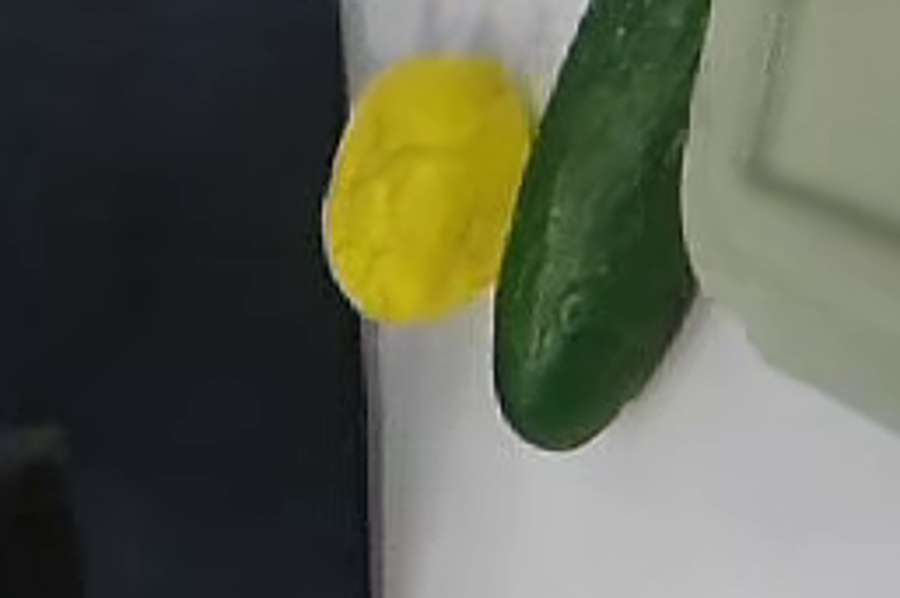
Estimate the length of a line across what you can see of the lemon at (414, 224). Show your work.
Actual size ~ 6.7 cm
Endpoints: (389, 322), (458, 54)
Size in the image = sqrt((458 - 389)**2 + (322 - 54)**2) = 277 px
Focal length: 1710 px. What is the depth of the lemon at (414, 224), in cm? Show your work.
Depth = focal length * actual size / size in the image = 1710 * 6.7 / 277 = 41.4 cm
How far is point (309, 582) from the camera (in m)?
0.466
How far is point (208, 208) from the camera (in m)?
0.472
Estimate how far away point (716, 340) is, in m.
0.349
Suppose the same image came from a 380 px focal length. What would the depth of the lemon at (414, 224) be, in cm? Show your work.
Depth = focal length * actual size / size in the image = 380 * 6.7 / 277 = 9.2 cm
